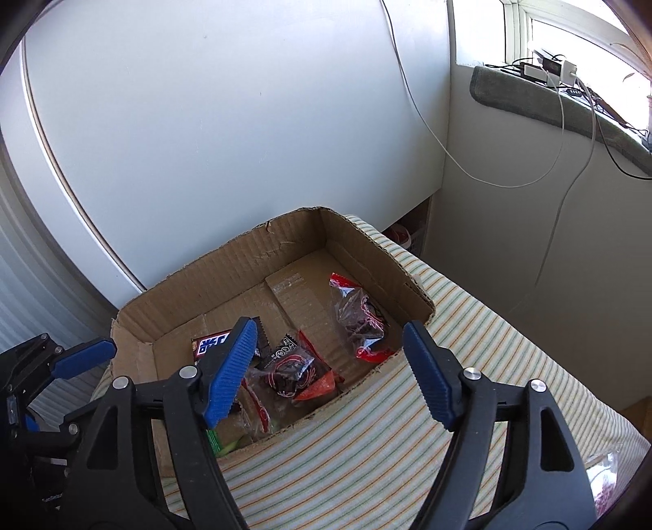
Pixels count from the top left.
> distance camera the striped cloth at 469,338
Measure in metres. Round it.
Close to 0.19 metres.
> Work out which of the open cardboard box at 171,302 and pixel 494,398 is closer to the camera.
Pixel 494,398, it seems.
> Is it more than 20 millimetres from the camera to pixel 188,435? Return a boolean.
true
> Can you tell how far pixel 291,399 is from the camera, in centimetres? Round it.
I'd estimate 16 centimetres.
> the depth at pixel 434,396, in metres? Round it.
Depth: 0.07 metres.
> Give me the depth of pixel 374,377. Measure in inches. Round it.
It's roughly 6 inches from the lens.
